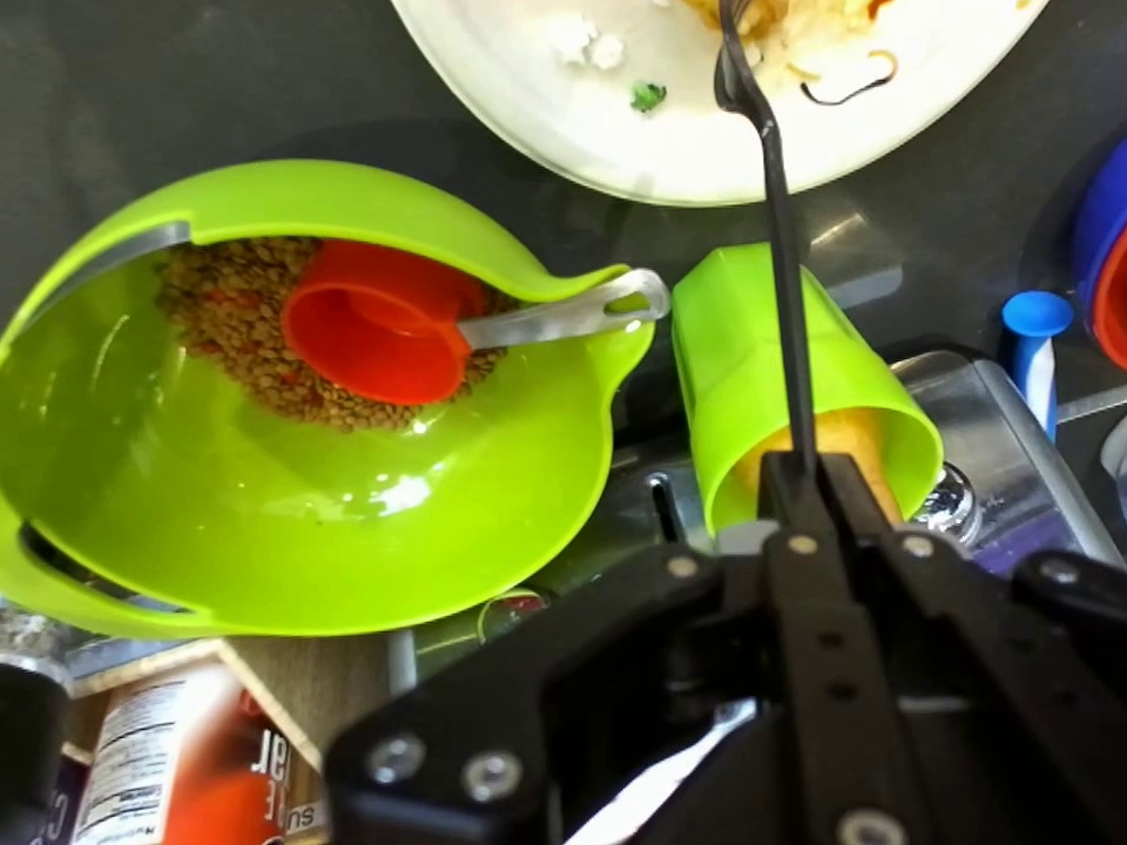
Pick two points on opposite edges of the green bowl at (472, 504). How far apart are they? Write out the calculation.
True size ≈ 18.0 cm
Opposite edges: (7, 325), (589, 514)
Size in pixels = sqrt((589 - 7)^2 + (514 - 325)^2) = 612 px
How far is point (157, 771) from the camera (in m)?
0.329
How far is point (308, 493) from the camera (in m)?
0.344
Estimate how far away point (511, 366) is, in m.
0.340
